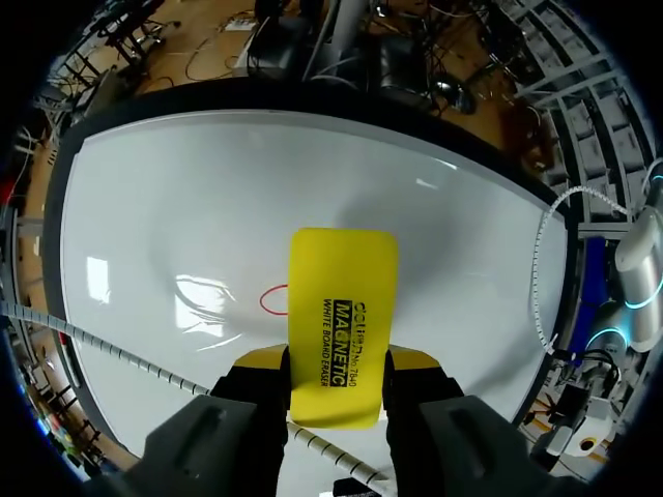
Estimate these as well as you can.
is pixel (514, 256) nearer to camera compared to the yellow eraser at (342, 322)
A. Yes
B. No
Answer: B
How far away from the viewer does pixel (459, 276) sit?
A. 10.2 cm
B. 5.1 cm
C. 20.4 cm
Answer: C
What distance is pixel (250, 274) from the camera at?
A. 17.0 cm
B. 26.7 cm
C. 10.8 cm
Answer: A
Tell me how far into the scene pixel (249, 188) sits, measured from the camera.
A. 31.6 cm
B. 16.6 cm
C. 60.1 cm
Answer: B
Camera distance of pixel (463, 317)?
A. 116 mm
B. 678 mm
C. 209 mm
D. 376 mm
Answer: C
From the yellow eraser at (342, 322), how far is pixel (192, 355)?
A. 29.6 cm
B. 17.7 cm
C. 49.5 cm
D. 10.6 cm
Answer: B
